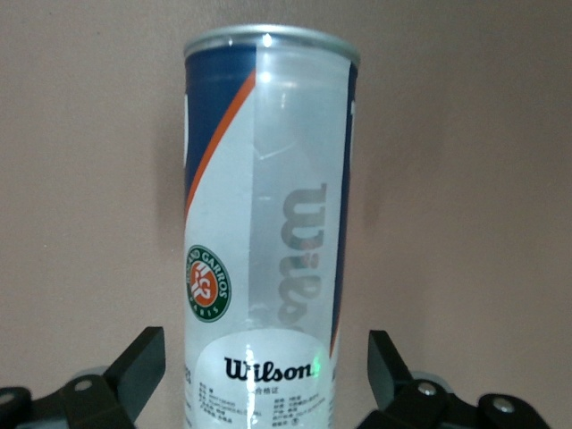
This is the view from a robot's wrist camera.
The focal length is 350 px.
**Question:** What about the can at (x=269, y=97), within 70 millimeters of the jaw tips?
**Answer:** no

